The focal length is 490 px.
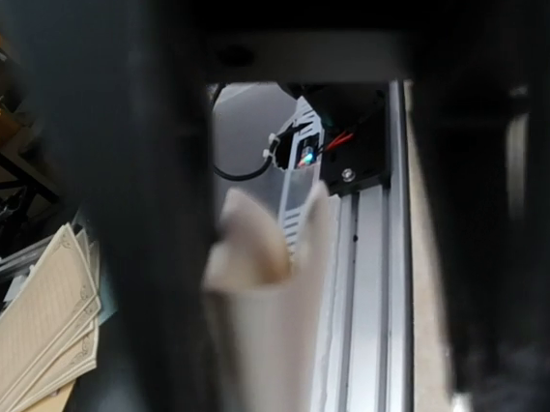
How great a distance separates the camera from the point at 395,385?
303mm

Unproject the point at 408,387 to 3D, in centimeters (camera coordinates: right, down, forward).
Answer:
(8.5, 11.6, 29.8)

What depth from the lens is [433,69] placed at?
0.09 meters

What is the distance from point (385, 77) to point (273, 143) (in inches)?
17.75

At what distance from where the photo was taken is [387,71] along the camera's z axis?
99 millimetres

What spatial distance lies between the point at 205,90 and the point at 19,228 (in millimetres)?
3738

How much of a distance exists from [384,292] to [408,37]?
28.6cm

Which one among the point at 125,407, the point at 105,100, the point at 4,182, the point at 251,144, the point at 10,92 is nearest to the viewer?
the point at 105,100

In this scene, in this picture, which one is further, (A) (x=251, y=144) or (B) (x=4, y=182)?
(B) (x=4, y=182)

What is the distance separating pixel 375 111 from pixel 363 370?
25.1 centimetres

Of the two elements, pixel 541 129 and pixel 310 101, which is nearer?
pixel 541 129

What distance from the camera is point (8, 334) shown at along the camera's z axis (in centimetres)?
62.1

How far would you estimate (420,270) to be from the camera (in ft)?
1.13

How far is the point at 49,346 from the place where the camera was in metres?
0.53

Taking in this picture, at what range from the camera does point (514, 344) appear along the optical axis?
54 mm

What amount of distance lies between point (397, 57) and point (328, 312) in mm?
300

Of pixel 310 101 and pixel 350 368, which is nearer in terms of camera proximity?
pixel 350 368

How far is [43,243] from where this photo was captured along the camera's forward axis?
2.522 ft

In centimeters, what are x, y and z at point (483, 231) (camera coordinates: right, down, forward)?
(3.1, 0.4, 6.9)

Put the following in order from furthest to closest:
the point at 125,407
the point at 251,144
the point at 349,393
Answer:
1. the point at 251,144
2. the point at 125,407
3. the point at 349,393

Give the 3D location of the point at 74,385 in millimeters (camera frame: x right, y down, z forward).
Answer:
(-213, 190, 485)

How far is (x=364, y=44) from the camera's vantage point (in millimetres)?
90

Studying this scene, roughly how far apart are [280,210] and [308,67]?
0.39 m
